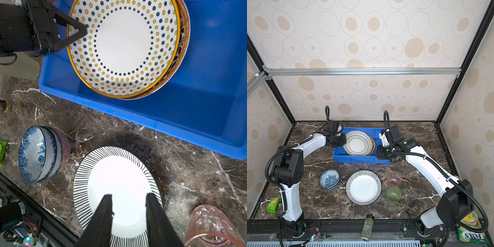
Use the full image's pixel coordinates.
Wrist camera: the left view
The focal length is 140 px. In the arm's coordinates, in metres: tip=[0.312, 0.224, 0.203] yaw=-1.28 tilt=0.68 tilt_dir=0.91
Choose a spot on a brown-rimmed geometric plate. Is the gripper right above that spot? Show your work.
Brown-rimmed geometric plate: at (185, 32)
Spot straight below the gripper: (169, 156)
Offset right in the image ≈ 0.036 m
Offset up in the image ≈ 0.190 m
Image right, in the arm's axes = (cos(yaw), sin(yaw)) = (cos(-1.28), sin(-1.28)) = (0.287, -0.958)
Image up, in the arm's axes = (-sin(yaw), cos(yaw)) = (0.958, 0.287)
Move = offset right × image right + offset up × image up = 0.036 × (0.287, -0.958) + 0.190 × (0.958, 0.287) = (0.192, 0.020) m
New position = tip + move = (0.312, 0.224) + (0.192, 0.020) = (0.504, 0.244) m
Distance to move = √(0.192² + 0.020²) = 0.193 m
Lined up (within 0.02 m)? 0.193 ≥ 0.02, so no
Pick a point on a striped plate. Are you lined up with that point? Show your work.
Striped plate: at (119, 181)
Spot straight below the gripper: (169, 156)
Offset right in the image ≈ -0.108 m
Offset up in the image ≈ -0.057 m
Image right, in the arm's axes = (cos(yaw), sin(yaw)) = (cos(-1.28), sin(-1.28)) = (0.287, -0.958)
Image up, in the arm's axes = (-sin(yaw), cos(yaw)) = (0.958, 0.287)
Move = offset right × image right + offset up × image up = -0.108 × (0.287, -0.958) + (-0.057) × (0.958, 0.287) = (-0.086, 0.087) m
New position = tip + move = (0.312, 0.224) + (-0.086, 0.087) = (0.226, 0.311) m
Distance to move = √((-0.086)² + 0.087²) = 0.122 m
Lined up (within 0.02 m)? 0.122 ≥ 0.02, so no
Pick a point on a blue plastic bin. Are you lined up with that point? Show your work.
Blue plastic bin: at (210, 107)
Spot straight below the gripper: (169, 156)
Offset right in the image ≈ 0.070 m
Offset up in the image ≈ 0.083 m
Image right, in the arm's axes = (cos(yaw), sin(yaw)) = (cos(-1.28), sin(-1.28)) = (0.287, -0.958)
Image up, in the arm's axes = (-sin(yaw), cos(yaw)) = (0.958, 0.287)
Move = offset right × image right + offset up × image up = 0.070 × (0.287, -0.958) + 0.083 × (0.958, 0.287) = (0.100, -0.043) m
New position = tip + move = (0.312, 0.224) + (0.100, -0.043) = (0.412, 0.181) m
Distance to move = √(0.100² + (-0.043)²) = 0.109 m
Lined up (within 0.02 m)? 0.109 ≥ 0.02, so no
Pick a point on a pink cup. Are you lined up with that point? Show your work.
Pink cup: at (210, 226)
Spot straight below the gripper: (169, 156)
Offset right in the image ≈ 0.058 m
Offset up in the image ≈ -0.067 m
Image right, in the arm's axes = (cos(yaw), sin(yaw)) = (cos(-1.28), sin(-1.28)) = (0.287, -0.958)
Image up, in the arm's axes = (-sin(yaw), cos(yaw)) = (0.958, 0.287)
Move = offset right × image right + offset up × image up = 0.058 × (0.287, -0.958) + (-0.067) × (0.958, 0.287) = (-0.048, -0.075) m
New position = tip + move = (0.312, 0.224) + (-0.048, -0.075) = (0.264, 0.149) m
Distance to move = √((-0.048)² + (-0.075)²) = 0.089 m
Lined up (within 0.02 m)? 0.089 ≥ 0.02, so no
